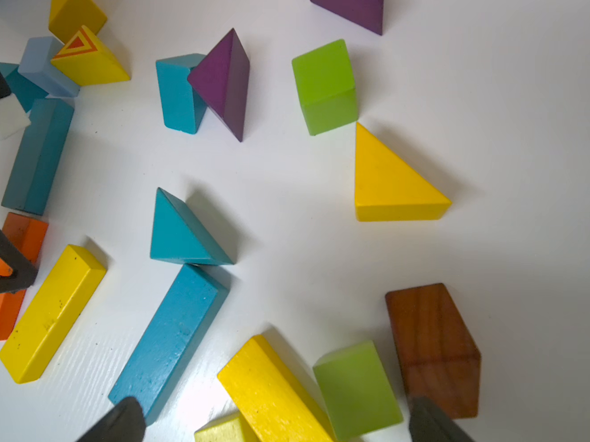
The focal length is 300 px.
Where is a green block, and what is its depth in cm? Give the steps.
Position in the image: (356, 391)
Opposite edges: (324, 401), (388, 379)
Apparent size = √((388 − 324)² + (401 − 379)²) = 68 px
Actual size ≈ 2.9 cm
Depth = focal length × actual size / apparent size = 300 × 2.9 / 68 = 12.8 cm
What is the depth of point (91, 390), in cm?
19.7
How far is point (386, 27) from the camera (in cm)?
18.6
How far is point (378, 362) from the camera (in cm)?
12.9
